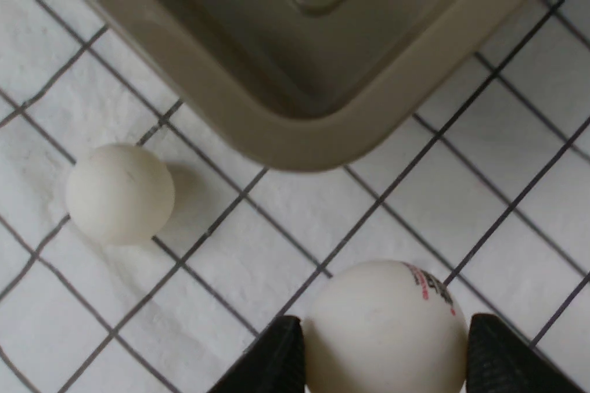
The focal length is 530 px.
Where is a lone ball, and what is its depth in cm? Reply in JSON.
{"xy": [119, 193], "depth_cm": 20.4}
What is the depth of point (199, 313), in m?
0.243
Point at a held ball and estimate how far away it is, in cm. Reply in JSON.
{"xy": [385, 342], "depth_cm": 10.8}
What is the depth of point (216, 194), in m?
0.244
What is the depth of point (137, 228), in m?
0.212
